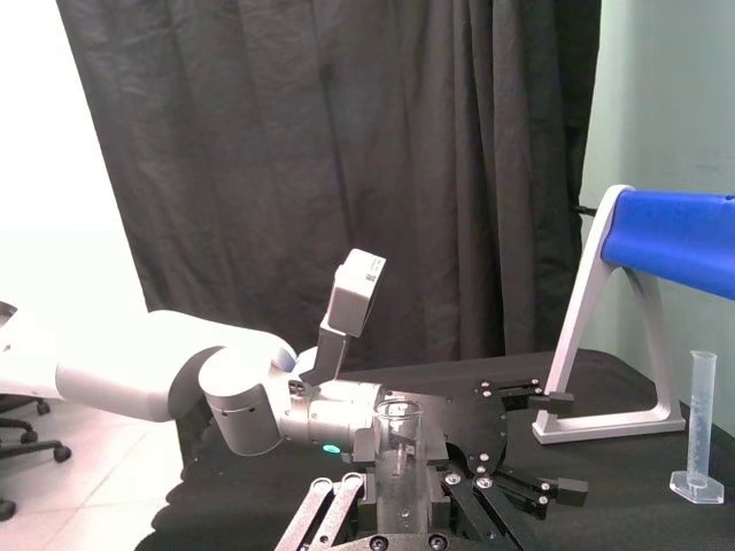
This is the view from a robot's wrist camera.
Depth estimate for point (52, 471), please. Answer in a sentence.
In this image, the depth of point (52, 471) is roughly 174.4 centimeters.
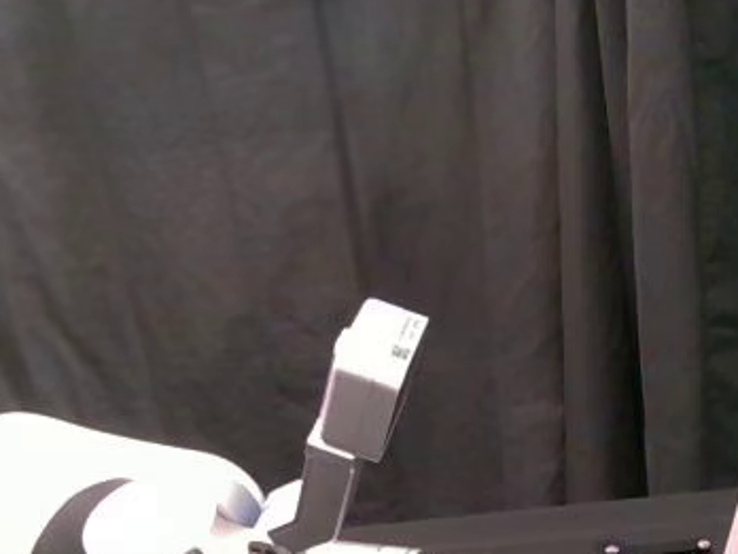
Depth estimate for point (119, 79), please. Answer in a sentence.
In this image, the depth of point (119, 79) is roughly 124.4 centimeters.
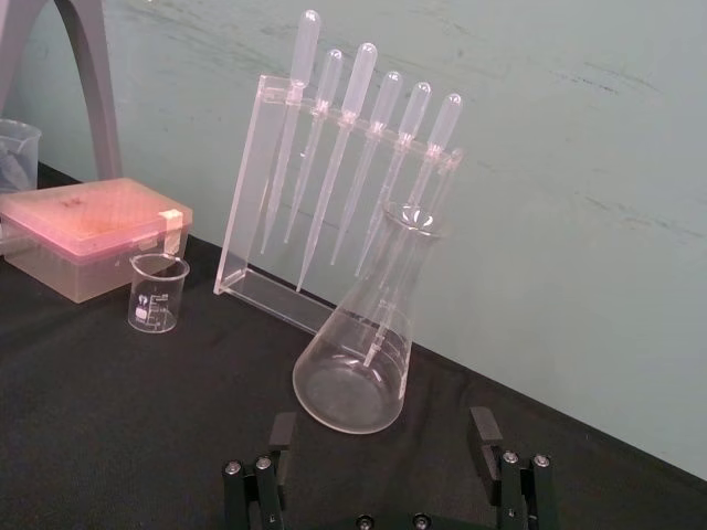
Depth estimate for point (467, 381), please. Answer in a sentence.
In this image, the depth of point (467, 381) is roughly 39.6 centimeters.
